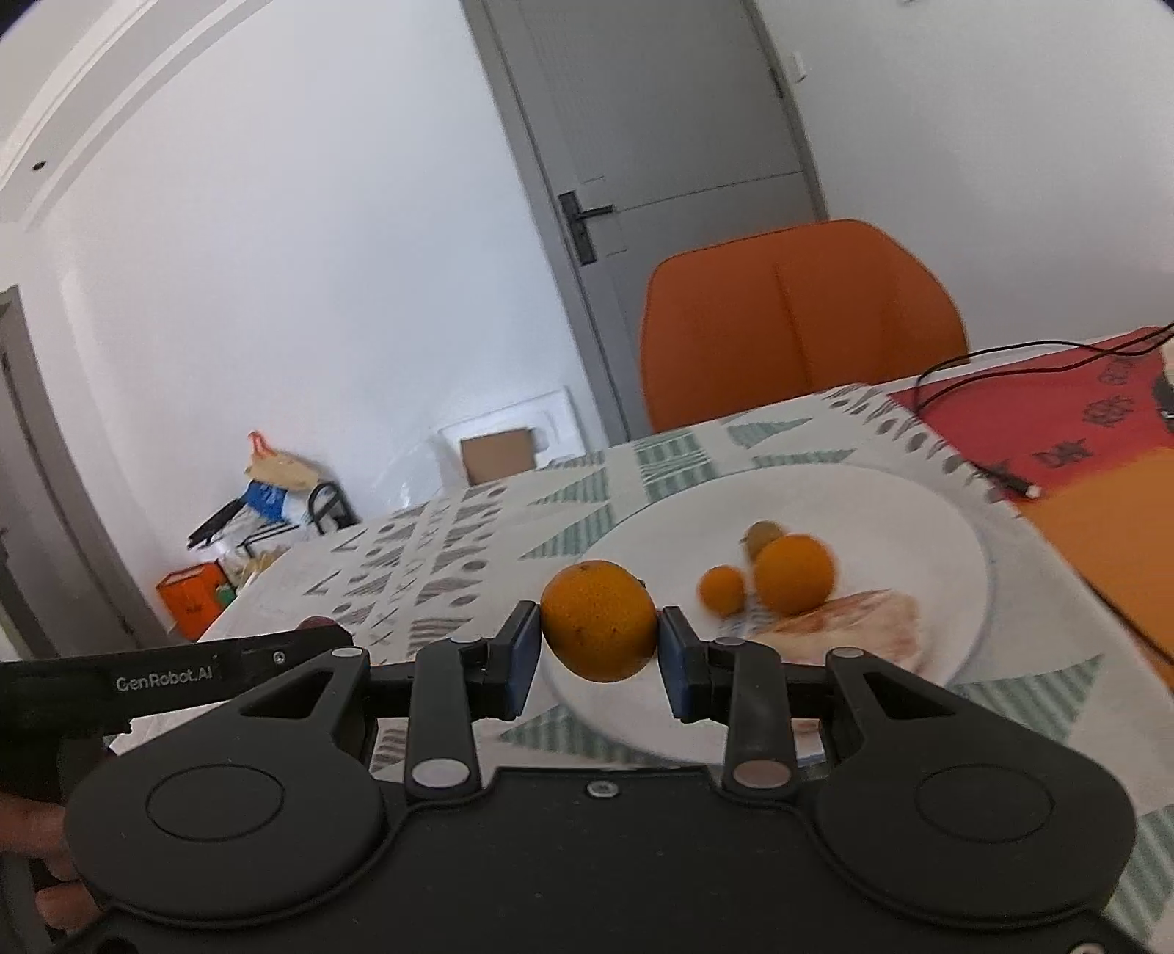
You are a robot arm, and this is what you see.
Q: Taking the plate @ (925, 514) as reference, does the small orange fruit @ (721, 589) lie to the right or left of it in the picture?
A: Left.
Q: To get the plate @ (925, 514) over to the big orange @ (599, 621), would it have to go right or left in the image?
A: Left.
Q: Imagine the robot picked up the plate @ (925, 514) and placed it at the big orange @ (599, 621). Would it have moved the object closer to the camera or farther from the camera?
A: Closer.
